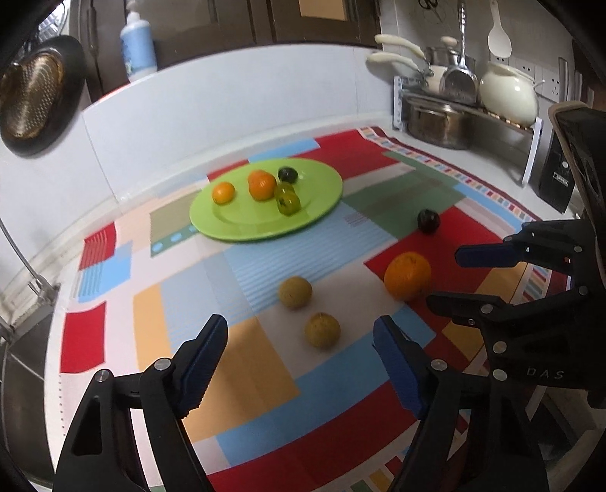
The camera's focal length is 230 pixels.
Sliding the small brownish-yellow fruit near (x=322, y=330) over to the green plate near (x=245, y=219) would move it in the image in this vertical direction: up.
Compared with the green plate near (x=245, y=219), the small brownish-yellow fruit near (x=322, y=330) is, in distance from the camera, closer.
